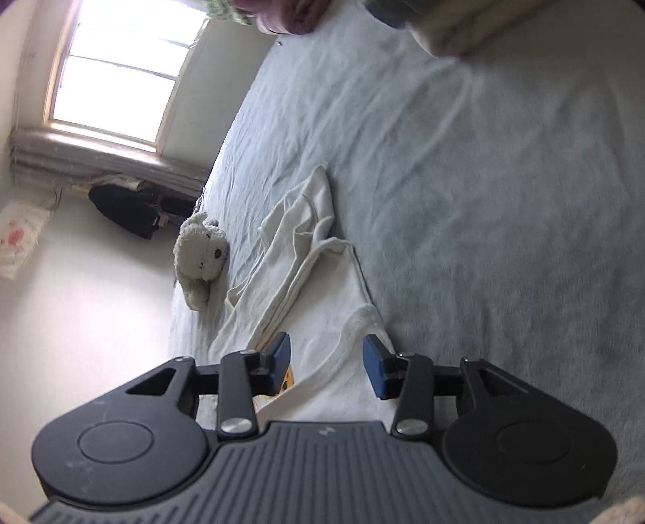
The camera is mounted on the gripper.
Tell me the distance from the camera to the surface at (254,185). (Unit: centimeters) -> Roughly 55.6 cm.
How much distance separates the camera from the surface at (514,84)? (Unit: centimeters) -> Estimated at 12.8 cm.
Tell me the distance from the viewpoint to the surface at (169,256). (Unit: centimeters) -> About 245.5 cm.
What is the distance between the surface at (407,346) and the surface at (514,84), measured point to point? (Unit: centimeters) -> Straight line: 17.3 cm.
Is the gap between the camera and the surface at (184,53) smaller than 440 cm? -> yes
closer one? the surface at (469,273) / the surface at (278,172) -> The surface at (469,273), it seems.
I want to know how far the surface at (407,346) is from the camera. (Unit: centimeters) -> Close to 16.4 cm.
